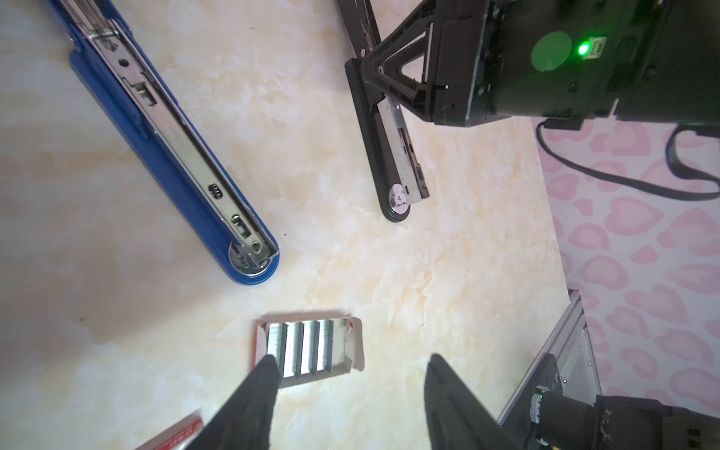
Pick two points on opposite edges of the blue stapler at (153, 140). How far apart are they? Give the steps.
Actual size ≈ 3.6 cm
Edges: (136, 153), (187, 118)
Apparent size = √((187 − 136)² + (153 − 118)²) = 62 px
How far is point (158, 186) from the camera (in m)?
0.150
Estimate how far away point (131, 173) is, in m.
0.143
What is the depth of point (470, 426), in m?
0.062
